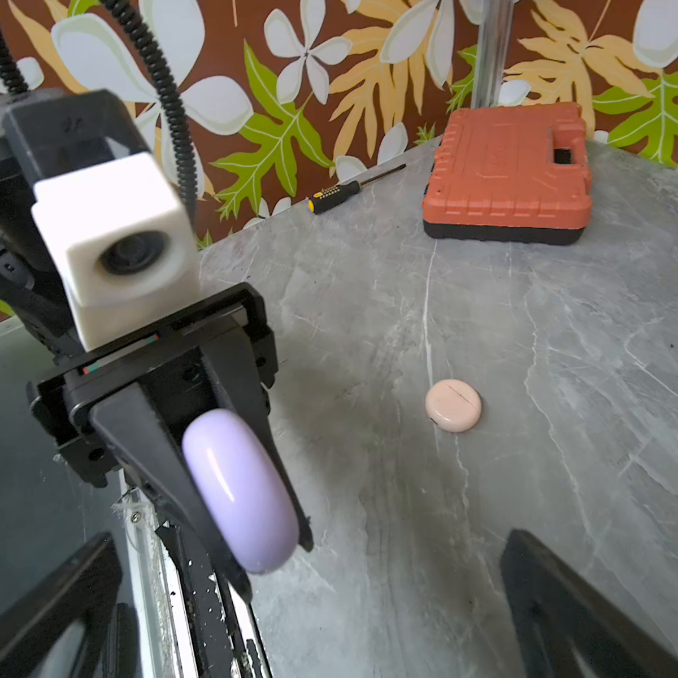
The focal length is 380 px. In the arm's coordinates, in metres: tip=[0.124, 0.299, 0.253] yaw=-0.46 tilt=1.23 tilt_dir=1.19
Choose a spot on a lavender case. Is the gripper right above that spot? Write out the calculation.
Lavender case: at (239, 487)
Going straight down, the gripper lands at: (376, 665)
Error right in the picture: about -0.021 m
Error up in the picture: about 0.018 m
Picture right, in the arm's axes = (cos(yaw), sin(yaw)) = (cos(-0.46), sin(-0.46)) = (0.896, -0.444)
Picture up, in the arm's axes = (-sin(yaw), cos(yaw)) = (0.444, 0.896)
Move = error right * picture right + error up * picture up = -0.021 * (0.896, -0.444) + 0.018 * (0.444, 0.896) = (-0.011, 0.025) m
New position = tip + move = (0.124, 0.299) + (-0.011, 0.025) = (0.113, 0.324) m
Distance to move = sqrt((-0.011)^2 + 0.025^2) = 0.027 m
Lined up (within 0.02 m)? 0.027 >= 0.02, so no
